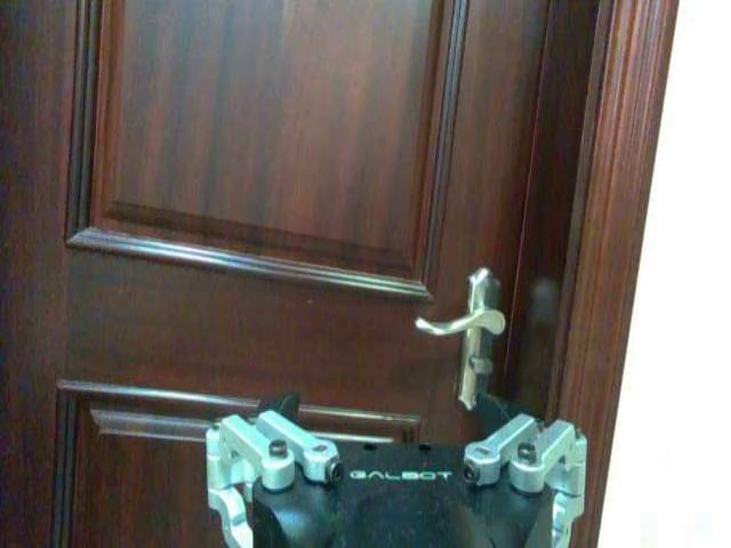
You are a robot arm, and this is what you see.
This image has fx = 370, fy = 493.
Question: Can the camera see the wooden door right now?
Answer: Yes

